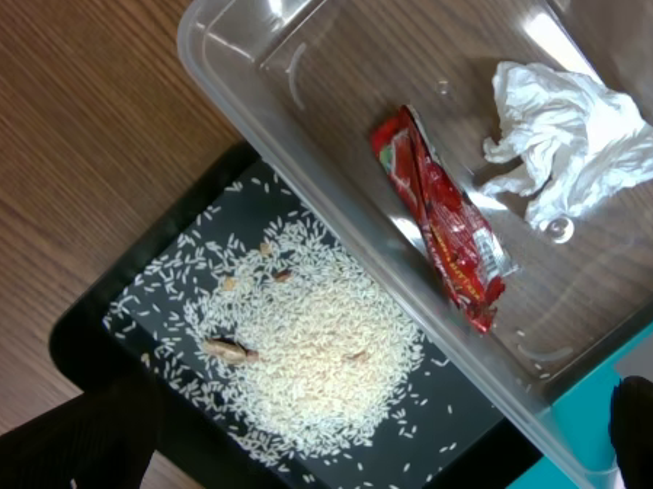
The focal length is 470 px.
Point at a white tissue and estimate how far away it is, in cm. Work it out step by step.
Position in the image: (592, 152)
Endpoints: (572, 216), (591, 79)
Size in pixels = √((591 - 572)² + (216 - 79)²) = 138 px
True size ≈ 7.9 cm
Distance from the camera = focal length × true size / size in pixels = 470 × 7.9 / 138 = 26.9 cm
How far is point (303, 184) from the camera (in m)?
0.200
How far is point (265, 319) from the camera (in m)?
0.310
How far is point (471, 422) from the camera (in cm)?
33.7
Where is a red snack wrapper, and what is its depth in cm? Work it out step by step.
Position in the image: (469, 256)
Endpoints: (387, 121), (492, 300)
Size in pixels = √((492 - 387)² + (300 - 121)²) = 208 px
True size ≈ 12.9 cm
Distance from the camera = focal length × true size / size in pixels = 470 × 12.9 / 208 = 29.1 cm
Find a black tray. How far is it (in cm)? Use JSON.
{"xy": [93, 358], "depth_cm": 29.5}
